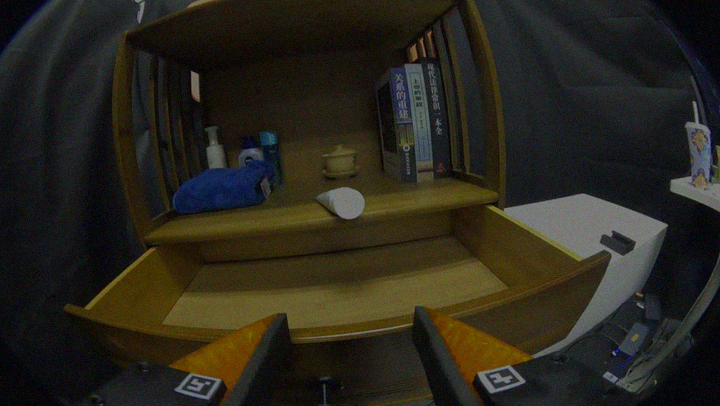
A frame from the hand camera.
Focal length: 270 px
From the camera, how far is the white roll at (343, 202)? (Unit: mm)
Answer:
approximately 313 mm
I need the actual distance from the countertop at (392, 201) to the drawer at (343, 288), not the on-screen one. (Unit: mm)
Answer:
approximately 162 mm
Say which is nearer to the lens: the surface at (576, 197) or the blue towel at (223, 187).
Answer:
the blue towel at (223, 187)
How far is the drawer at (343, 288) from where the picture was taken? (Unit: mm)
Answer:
approximately 379 mm
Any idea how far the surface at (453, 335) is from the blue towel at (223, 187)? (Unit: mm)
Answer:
approximately 431 mm
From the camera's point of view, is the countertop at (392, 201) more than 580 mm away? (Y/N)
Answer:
N
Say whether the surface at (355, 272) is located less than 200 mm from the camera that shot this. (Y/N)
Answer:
N
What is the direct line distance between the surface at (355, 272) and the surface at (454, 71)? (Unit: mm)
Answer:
approximately 433 mm
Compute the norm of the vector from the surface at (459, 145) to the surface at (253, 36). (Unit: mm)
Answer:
approximately 475 mm
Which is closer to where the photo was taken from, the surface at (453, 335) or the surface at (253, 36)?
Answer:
the surface at (453, 335)
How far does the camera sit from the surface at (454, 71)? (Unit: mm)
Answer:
approximately 410 mm
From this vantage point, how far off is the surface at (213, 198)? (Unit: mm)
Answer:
approximately 418 mm
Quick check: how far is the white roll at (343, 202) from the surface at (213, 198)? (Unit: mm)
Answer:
approximately 255 mm
